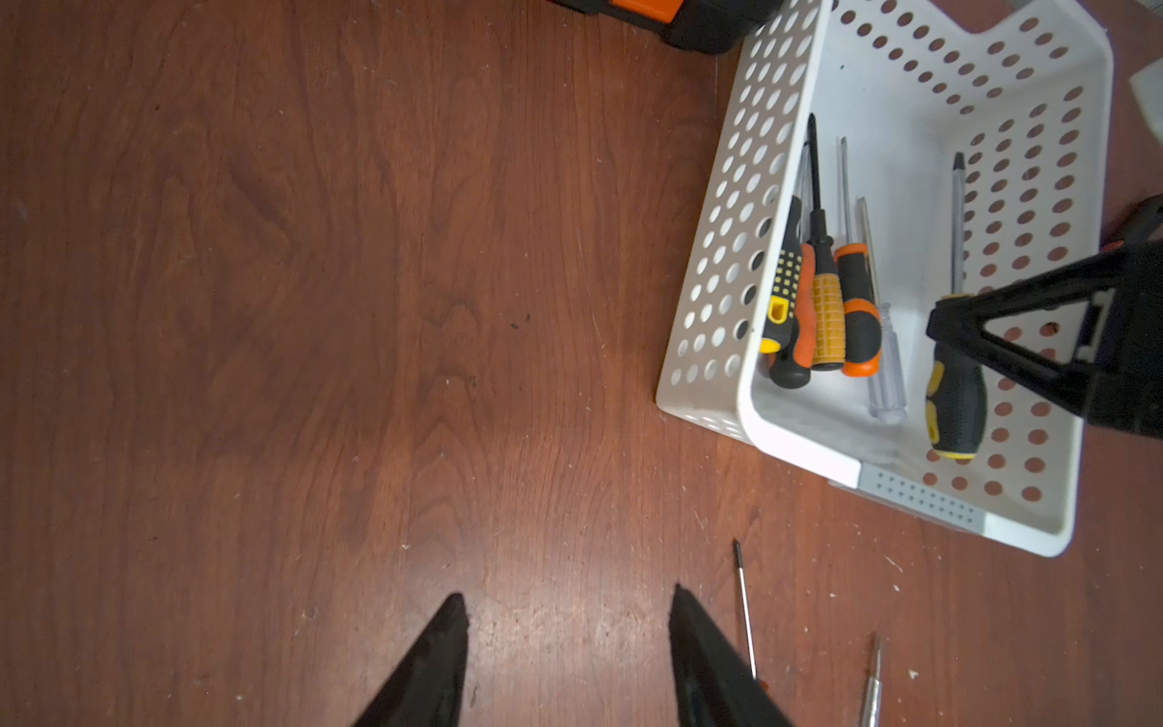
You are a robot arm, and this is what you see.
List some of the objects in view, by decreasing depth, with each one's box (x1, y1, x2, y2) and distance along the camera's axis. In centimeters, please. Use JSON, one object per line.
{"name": "clear handle screwdriver", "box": [856, 197, 907, 425], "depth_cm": 28.4}
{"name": "white plastic basket", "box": [657, 0, 1113, 556], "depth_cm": 28.1}

